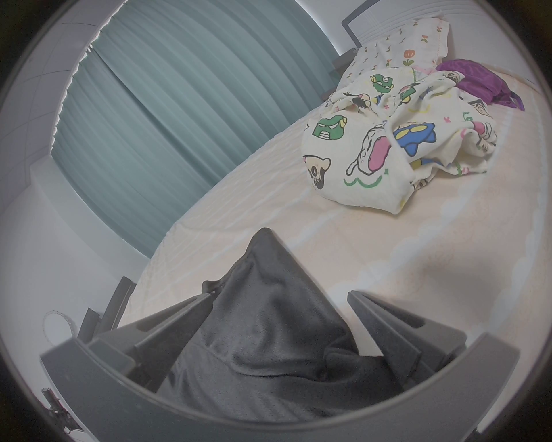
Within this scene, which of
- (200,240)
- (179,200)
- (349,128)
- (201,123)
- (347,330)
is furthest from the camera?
(179,200)

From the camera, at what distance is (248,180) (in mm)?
468

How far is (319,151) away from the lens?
140 mm

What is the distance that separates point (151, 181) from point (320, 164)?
1.762 m

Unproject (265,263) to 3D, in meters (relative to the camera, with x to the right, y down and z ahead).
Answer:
(-0.011, 0.043, 0.150)

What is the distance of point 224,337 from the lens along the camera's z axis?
0.113m

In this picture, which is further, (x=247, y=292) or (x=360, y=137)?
(x=247, y=292)

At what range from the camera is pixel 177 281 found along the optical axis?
29.8cm

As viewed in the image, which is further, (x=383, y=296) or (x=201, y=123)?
(x=201, y=123)

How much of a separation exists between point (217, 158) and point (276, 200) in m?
1.226

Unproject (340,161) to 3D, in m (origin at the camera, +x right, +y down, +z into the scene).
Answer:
(0.058, -0.053, 0.122)

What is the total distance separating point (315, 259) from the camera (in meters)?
0.132

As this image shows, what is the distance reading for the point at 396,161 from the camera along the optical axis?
81 mm

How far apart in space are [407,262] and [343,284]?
49 mm

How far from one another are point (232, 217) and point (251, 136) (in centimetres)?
109.2

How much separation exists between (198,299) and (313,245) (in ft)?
0.358

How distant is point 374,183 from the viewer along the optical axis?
0.095 meters

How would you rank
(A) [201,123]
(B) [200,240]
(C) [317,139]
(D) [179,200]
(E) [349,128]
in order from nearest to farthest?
(E) [349,128] < (C) [317,139] < (B) [200,240] < (A) [201,123] < (D) [179,200]

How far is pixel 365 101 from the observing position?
12.0 centimetres

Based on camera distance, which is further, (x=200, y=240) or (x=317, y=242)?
(x=200, y=240)

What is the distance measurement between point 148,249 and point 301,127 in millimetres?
2508

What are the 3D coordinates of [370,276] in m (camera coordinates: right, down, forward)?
(0.067, 0.039, 0.092)

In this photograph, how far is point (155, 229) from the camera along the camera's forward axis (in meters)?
1.613
